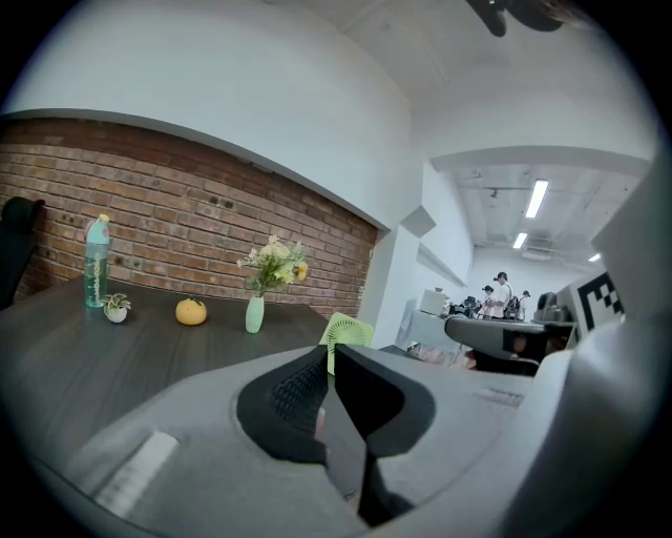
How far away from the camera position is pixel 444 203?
6.508ft

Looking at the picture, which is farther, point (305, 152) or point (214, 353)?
point (305, 152)

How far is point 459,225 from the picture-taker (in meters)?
2.690

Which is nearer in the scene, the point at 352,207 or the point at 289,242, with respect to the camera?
the point at 289,242

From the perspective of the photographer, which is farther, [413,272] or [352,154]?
[413,272]

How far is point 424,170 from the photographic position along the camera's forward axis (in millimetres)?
1054

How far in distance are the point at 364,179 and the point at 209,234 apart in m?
0.946

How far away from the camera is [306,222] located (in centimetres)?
90.3

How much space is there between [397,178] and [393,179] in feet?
0.240

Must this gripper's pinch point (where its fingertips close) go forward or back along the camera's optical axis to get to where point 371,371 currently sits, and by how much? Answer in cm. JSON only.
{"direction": "back", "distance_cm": 3.8}

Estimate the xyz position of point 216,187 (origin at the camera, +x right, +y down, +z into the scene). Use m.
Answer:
(-0.534, -0.362, 0.591)

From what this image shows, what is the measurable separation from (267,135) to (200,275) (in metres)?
0.708

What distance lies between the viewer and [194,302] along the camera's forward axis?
0.405 meters

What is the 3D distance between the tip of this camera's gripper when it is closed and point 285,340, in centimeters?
47.2

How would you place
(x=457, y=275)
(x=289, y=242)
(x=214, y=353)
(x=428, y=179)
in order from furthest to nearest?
(x=457, y=275), (x=428, y=179), (x=289, y=242), (x=214, y=353)

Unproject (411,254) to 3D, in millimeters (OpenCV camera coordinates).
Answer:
(697, -102, 1334)

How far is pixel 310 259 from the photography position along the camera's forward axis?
0.958 metres

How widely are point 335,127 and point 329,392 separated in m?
1.192

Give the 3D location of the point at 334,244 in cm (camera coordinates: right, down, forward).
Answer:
(0.9, -14.7, 105.4)

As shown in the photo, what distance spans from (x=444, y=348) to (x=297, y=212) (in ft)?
6.187

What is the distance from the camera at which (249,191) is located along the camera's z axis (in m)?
0.687

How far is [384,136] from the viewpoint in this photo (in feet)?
3.345

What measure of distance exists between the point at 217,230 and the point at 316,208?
557 mm

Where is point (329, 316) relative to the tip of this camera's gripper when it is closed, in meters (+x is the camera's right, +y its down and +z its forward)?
(-0.037, 0.314, 1.009)

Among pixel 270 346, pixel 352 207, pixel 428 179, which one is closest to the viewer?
pixel 270 346

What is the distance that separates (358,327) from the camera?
1.384 ft

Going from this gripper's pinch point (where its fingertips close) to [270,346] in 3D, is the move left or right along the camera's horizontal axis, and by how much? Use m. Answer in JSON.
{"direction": "left", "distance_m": 0.202}
